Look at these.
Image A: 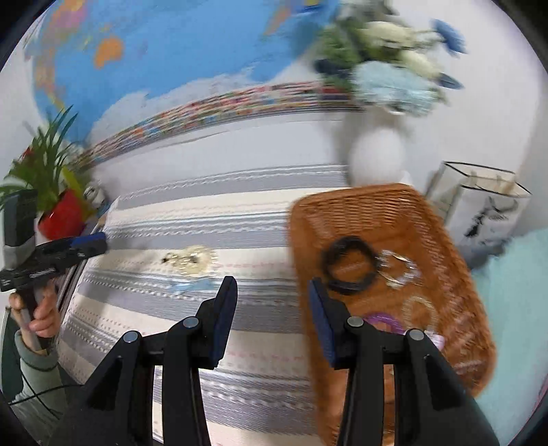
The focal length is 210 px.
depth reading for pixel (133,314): 26.1 cm
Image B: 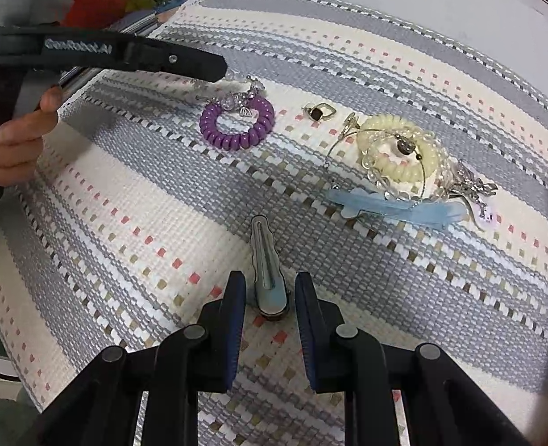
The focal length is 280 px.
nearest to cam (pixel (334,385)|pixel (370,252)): pixel (334,385)
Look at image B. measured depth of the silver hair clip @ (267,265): 13.0 cm
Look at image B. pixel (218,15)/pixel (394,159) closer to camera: pixel (394,159)
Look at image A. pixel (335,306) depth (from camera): 8.8 cm
